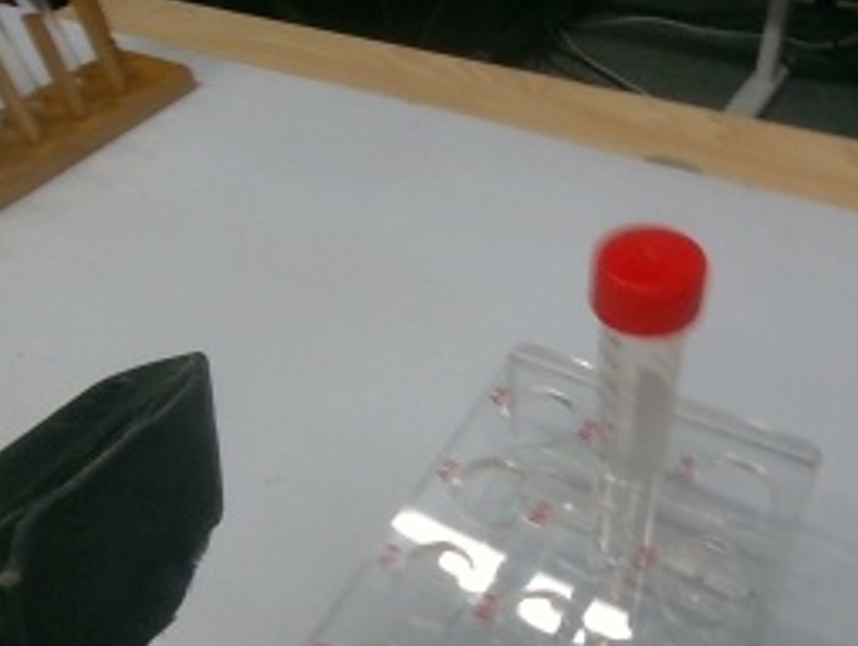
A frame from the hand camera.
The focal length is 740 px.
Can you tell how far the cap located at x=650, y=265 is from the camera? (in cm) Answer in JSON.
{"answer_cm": 13}
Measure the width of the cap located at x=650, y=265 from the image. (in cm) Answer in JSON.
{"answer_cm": 2}
